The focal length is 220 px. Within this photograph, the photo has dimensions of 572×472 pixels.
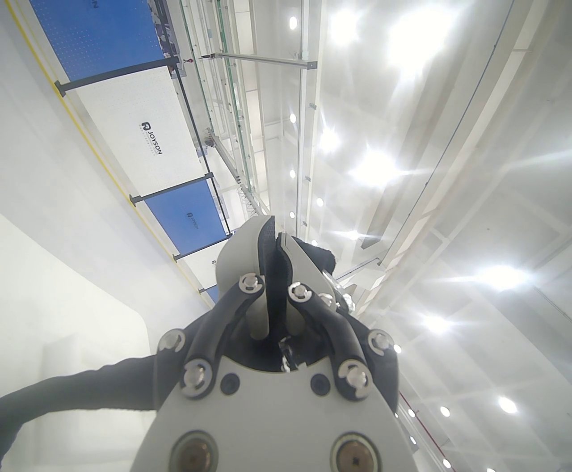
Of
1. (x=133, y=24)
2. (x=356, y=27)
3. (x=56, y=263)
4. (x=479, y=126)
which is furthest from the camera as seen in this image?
(x=356, y=27)

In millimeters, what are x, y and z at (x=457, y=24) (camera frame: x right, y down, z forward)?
(2229, -2624, 2308)

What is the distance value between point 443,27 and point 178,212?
176.44 inches

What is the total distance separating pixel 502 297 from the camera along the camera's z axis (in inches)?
128.34

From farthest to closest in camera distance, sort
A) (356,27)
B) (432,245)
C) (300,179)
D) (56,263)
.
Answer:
(300,179), (432,245), (356,27), (56,263)

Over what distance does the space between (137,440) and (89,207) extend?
2.361 meters

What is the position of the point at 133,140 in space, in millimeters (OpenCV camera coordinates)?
(-1837, -1215, 2627)

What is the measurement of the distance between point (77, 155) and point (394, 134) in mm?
4364

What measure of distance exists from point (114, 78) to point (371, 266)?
222.48 inches

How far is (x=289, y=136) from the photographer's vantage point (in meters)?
5.484

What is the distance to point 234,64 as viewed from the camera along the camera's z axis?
5347 mm

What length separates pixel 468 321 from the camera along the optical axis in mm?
3933

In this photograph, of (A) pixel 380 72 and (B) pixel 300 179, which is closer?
(A) pixel 380 72

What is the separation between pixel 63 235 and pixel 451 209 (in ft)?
16.485

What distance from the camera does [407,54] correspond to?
2811mm

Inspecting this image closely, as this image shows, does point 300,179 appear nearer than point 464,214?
No

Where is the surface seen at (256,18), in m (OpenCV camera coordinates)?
(-0.458, -4.586, 4.233)

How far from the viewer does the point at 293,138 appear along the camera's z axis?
533.6cm

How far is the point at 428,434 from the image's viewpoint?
594.8 cm

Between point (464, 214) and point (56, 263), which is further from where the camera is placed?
point (464, 214)

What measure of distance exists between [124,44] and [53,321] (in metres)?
2.931

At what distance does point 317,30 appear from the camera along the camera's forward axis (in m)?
3.239

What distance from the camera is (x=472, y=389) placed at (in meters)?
4.272
